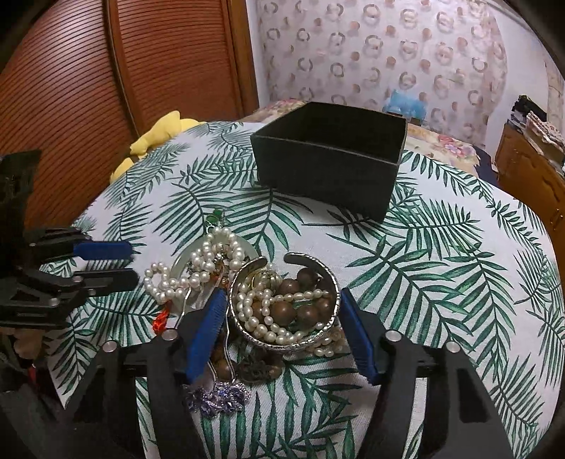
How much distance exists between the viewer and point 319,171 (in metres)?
0.17

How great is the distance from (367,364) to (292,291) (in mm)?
68

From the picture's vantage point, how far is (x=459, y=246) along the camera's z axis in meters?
0.14

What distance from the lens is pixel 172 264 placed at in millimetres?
164

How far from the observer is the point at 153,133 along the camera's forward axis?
55.6 centimetres

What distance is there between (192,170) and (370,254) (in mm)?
238

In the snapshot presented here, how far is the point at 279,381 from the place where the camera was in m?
0.10

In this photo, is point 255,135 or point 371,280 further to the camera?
point 255,135

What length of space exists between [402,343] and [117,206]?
1.112 ft

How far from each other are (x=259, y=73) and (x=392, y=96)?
135.3 centimetres

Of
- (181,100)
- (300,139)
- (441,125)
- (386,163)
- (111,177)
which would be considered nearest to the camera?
(386,163)

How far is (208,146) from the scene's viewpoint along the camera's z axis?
31.0cm

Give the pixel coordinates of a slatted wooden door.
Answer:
(88, 88)

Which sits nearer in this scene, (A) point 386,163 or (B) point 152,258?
(A) point 386,163

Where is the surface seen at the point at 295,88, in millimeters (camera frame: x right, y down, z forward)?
(136, -1488, 1782)

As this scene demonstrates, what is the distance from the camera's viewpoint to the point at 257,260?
0.419ft

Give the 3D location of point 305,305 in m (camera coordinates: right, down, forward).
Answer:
(0.013, 0.038, 0.118)

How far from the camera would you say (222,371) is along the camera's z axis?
0.329 feet

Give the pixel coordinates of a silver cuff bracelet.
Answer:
(283, 339)
